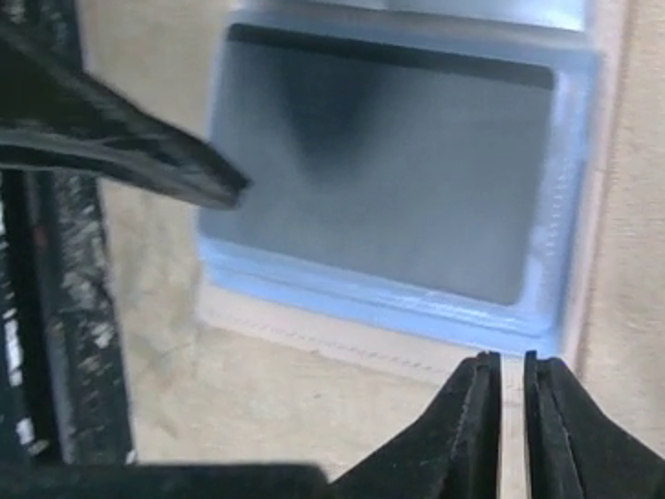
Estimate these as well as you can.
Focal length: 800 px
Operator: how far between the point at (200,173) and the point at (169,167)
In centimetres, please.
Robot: 0.8
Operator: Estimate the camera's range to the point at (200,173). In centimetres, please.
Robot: 15.5
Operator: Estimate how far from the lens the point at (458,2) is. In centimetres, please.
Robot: 18.6
